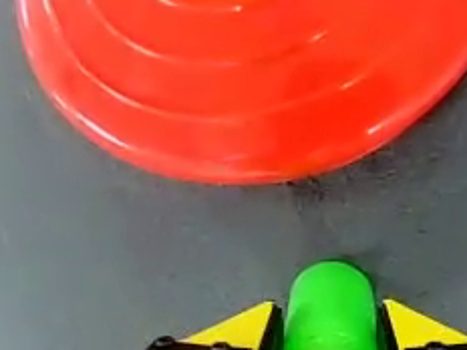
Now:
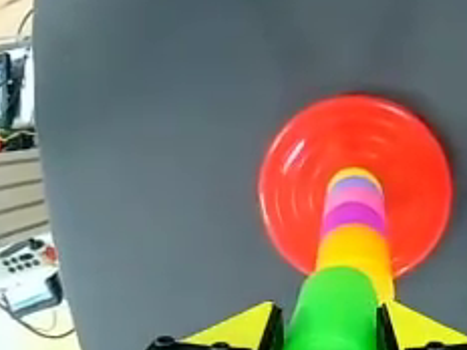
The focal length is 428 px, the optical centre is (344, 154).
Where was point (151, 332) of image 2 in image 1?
out of view
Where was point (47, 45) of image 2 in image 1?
out of view
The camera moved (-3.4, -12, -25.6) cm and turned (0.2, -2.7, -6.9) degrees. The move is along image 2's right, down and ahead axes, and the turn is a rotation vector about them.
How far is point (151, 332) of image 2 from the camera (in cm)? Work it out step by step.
Match in image 1: out of view, so can't triangulate
Estimated depth ≈ 40.9 cm
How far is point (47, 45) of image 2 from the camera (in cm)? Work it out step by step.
Match in image 1: out of view, so can't triangulate
Estimated depth ≈ 39.8 cm
